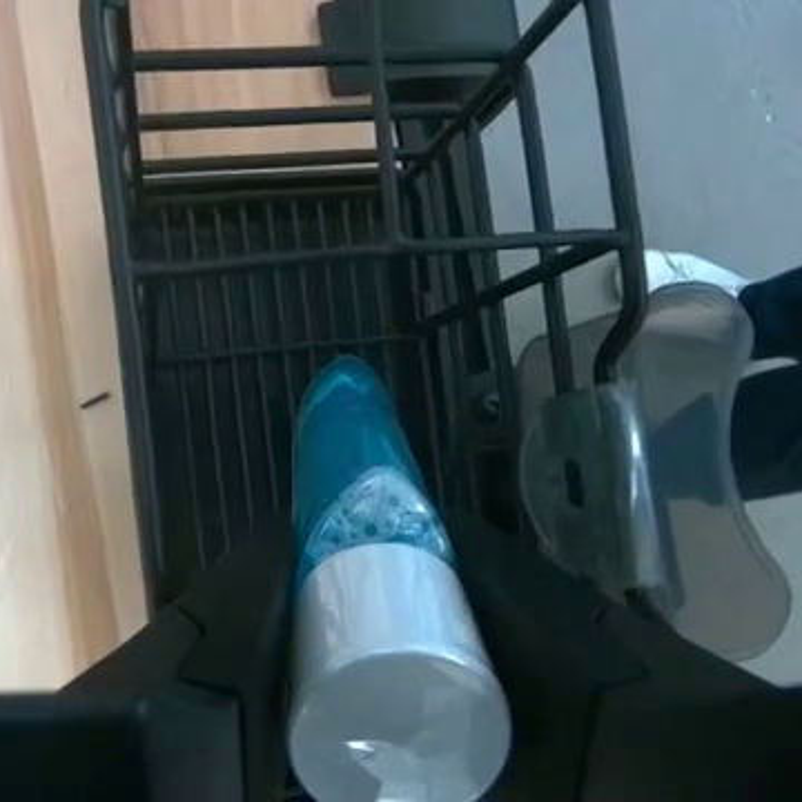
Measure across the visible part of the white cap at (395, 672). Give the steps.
Real span ~ 2.0 cm
Edges: (295, 672), (493, 672)
Span in pixels = 493 - 295 = 198 px
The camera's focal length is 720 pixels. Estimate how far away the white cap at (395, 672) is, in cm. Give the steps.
Depth = focal length * real span / span in pixels = 720 * 2.0 / 198 = 7.3 cm
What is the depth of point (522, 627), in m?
0.072
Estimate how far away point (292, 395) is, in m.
0.189
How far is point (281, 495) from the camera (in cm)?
18.7
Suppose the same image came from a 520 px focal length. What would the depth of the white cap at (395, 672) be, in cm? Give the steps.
Depth = focal length * real span / span in pixels = 520 * 2.0 / 198 = 5.3 cm
